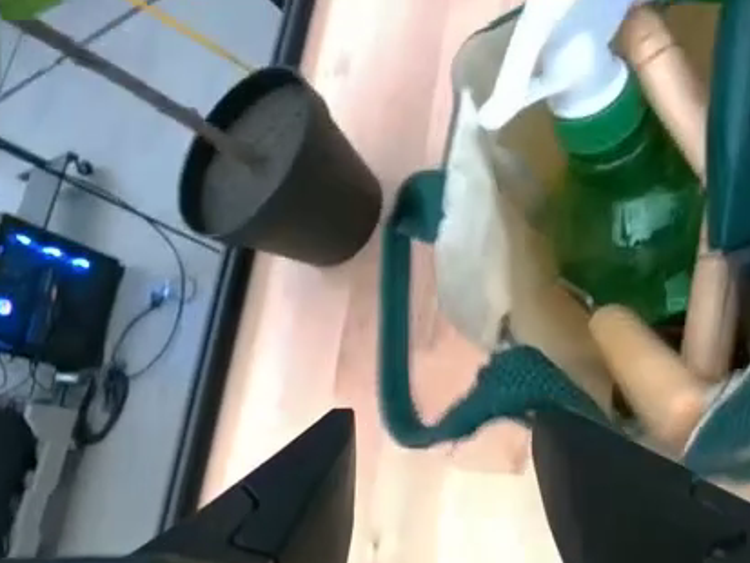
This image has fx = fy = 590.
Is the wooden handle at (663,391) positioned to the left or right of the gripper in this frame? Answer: Right
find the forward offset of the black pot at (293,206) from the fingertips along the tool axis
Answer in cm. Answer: 25.6 cm
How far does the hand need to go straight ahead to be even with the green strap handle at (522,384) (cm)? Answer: 4.1 cm
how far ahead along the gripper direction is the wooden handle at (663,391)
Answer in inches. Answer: 2.1 in
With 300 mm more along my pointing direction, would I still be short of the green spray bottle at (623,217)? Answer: Nope
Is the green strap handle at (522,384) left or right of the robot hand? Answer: Right
